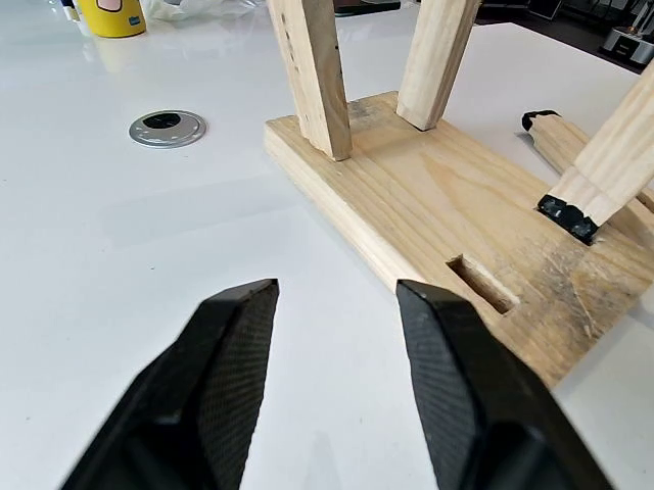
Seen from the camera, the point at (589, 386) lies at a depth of 15.3 cm.
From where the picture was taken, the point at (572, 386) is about 15.2 cm away.
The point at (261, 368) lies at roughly 8.6 cm from the camera.
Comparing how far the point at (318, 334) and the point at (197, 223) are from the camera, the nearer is the point at (318, 334).
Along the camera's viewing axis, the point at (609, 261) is 17.2 cm out.
